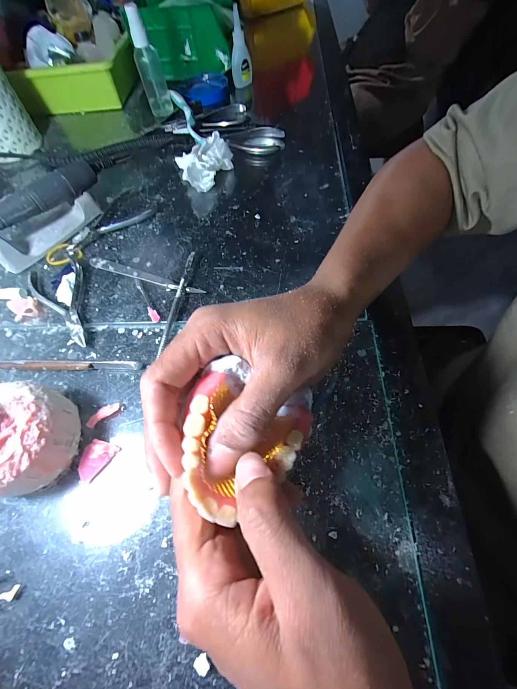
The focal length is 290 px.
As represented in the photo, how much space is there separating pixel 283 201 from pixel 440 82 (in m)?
0.861

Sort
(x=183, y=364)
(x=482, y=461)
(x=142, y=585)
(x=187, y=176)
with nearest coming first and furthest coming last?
(x=183, y=364) → (x=142, y=585) → (x=482, y=461) → (x=187, y=176)

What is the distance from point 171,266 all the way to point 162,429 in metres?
0.218

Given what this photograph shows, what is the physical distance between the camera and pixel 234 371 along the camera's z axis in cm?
14.9

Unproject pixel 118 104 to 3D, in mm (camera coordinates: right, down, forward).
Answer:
(-231, -394, 474)

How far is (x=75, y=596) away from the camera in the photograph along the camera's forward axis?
0.585 ft

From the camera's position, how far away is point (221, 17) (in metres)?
0.456

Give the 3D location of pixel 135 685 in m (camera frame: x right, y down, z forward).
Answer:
(-0.067, 0.186, 0.158)

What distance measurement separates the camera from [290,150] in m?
0.383

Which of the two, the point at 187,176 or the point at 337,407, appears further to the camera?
the point at 187,176

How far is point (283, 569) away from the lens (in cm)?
9.1

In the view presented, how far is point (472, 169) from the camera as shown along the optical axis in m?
0.220

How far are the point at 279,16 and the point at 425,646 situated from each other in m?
1.038

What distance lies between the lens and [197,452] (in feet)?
0.420

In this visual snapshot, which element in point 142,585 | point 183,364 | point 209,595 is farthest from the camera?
point 142,585

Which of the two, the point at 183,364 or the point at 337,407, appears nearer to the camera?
the point at 183,364

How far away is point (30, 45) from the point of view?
1.445 feet

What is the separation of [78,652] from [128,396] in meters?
0.152

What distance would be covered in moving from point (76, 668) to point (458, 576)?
226 millimetres

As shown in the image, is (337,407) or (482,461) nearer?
(337,407)

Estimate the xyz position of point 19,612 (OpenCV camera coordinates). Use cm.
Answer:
(-14.6, 16.4, 17.6)

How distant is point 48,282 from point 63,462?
0.199 meters

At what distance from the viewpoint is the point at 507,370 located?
0.751 ft
